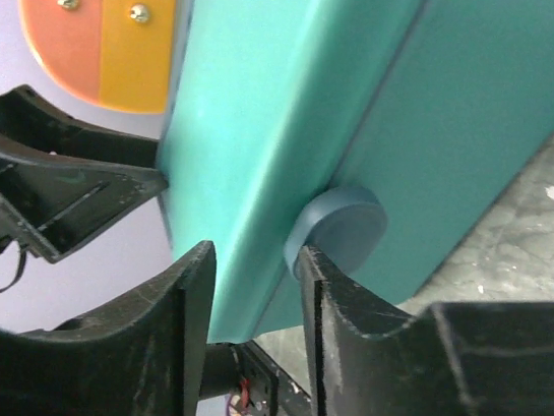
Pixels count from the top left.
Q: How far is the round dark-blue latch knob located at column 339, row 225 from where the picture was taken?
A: 152 mm
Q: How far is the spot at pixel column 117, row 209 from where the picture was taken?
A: 253 mm
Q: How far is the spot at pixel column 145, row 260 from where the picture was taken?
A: 748 mm
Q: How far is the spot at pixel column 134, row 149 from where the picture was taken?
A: 297 mm
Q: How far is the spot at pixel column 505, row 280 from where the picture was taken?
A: 222 mm
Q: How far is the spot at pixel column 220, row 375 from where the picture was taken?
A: 497 mm
